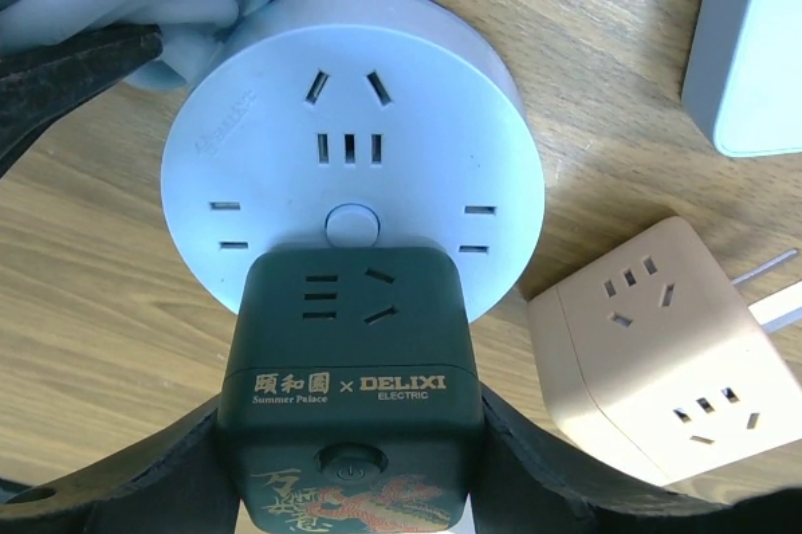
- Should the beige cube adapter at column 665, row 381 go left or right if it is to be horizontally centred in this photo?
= left
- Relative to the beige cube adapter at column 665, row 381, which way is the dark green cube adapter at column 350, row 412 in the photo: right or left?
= left
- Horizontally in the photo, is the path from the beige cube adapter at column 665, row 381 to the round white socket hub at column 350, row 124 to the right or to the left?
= left
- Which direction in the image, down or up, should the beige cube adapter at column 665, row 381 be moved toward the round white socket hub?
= up
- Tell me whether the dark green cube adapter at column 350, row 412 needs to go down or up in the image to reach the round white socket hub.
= up
